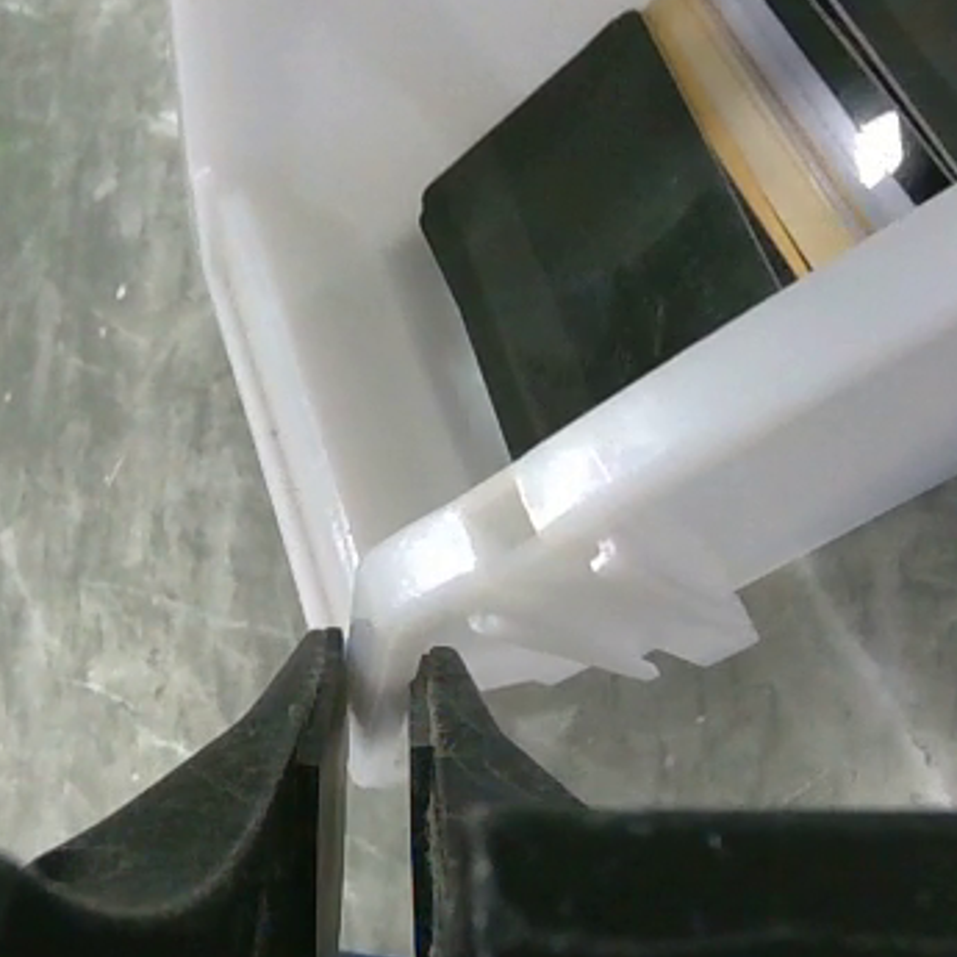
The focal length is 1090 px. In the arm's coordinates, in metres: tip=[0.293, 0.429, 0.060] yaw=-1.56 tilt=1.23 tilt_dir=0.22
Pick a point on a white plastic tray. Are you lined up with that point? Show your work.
White plastic tray: pixel (364, 18)
Where the gripper would land if lowered vertically: (555, 695)
Error right in the image ≈ -0.010 m
Error up in the image ≈ 0.110 m
Image right, in the arm's axes = (cos(yaw), sin(yaw)) = (cos(-1.56), sin(-1.56)) = (0.011, -1.000)
Image up, in the arm's axes = (-sin(yaw), cos(yaw)) = (1.000, 0.011)
Move = error right × image right + error up × image up = -0.010 × (0.011, -1.000) + 0.110 × (1.000, 0.011) = (0.110, 0.011) m
Goal = tip + move = (0.293, 0.429) + (0.110, 0.011) = (0.403, 0.440) m
Distance to move = √(0.110² + 0.011²) = 0.111 m
Lined up (within 0.02 m)? 0.111 ≥ 0.02, so no
